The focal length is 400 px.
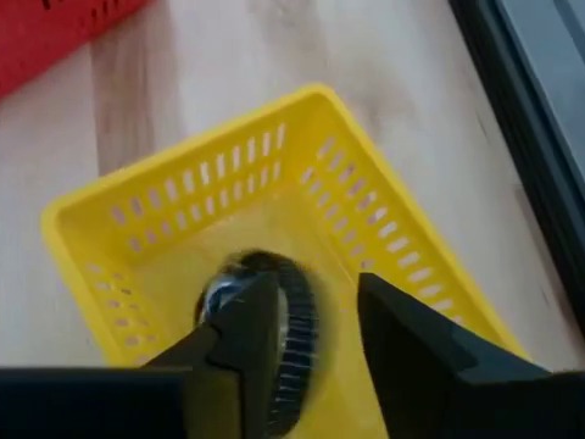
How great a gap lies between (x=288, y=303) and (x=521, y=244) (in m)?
0.146

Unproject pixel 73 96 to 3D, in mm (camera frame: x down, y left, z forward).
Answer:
(-61, 110, 195)

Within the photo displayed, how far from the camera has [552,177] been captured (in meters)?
0.216

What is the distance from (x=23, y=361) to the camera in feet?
0.505

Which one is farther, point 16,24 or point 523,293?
point 523,293

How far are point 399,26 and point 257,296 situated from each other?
229 mm

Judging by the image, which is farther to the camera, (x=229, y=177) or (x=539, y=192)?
(x=539, y=192)

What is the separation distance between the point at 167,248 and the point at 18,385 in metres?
0.144

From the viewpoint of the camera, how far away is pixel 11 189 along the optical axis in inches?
6.86

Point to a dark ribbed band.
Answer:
(293, 335)

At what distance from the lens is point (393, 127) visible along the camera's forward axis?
0.226 metres

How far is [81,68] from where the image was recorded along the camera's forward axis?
20.0cm

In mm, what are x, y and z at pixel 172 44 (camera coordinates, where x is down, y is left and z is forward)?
(-96, 66, 216)

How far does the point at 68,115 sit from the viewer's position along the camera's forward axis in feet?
0.627

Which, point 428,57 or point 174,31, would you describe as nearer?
point 174,31

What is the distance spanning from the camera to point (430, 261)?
14.8 centimetres

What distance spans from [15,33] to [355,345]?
201mm

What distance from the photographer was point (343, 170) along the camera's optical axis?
6.49 inches
